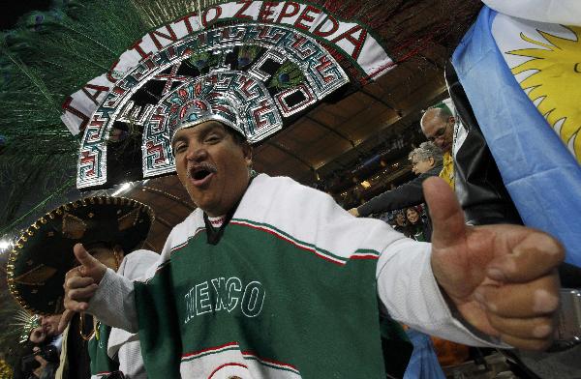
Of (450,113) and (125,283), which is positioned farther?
(450,113)

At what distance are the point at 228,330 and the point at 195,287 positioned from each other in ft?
0.81

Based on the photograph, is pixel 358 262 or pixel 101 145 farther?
pixel 101 145

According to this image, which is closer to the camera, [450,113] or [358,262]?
[358,262]

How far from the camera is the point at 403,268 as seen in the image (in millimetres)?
982

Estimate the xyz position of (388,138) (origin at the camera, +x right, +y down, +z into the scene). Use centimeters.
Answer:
(195, -101, 854)

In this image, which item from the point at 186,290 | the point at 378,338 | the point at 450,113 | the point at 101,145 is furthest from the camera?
the point at 450,113

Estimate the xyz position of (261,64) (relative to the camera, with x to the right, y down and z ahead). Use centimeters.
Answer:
(-15, -66, 226)

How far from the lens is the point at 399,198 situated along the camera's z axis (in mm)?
2932

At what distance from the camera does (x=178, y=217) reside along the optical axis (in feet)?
38.5

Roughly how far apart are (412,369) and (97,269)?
1586 millimetres

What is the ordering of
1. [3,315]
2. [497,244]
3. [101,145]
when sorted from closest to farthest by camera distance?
[497,244], [101,145], [3,315]

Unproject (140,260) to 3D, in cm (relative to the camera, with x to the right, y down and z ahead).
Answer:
(-81, 39, 233)

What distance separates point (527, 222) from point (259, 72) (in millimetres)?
1420

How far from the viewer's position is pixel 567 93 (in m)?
1.44

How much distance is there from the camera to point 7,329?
7.30m

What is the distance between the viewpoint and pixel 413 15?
2.05 m

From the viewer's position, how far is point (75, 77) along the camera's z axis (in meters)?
2.58

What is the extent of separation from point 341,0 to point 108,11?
1418 mm

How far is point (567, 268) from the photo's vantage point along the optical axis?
4.28 ft

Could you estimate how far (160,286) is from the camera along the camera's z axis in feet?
5.52

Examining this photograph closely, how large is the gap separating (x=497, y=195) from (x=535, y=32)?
61 cm

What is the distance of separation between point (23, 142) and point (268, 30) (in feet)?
4.99
